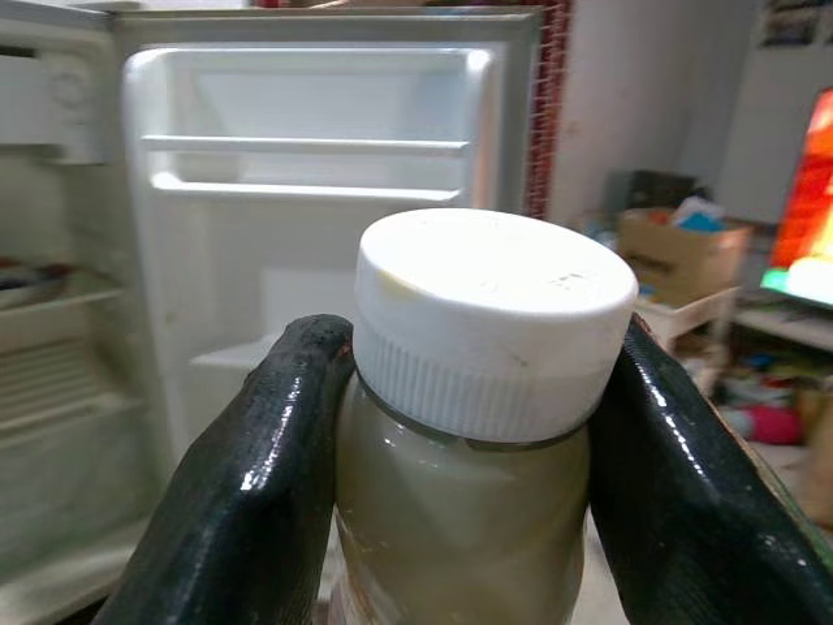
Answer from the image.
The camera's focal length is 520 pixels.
width of the white cap located at (496,313) (cm) = 3.4
the white cap located at (496,313) depth value (cm) = 5.7
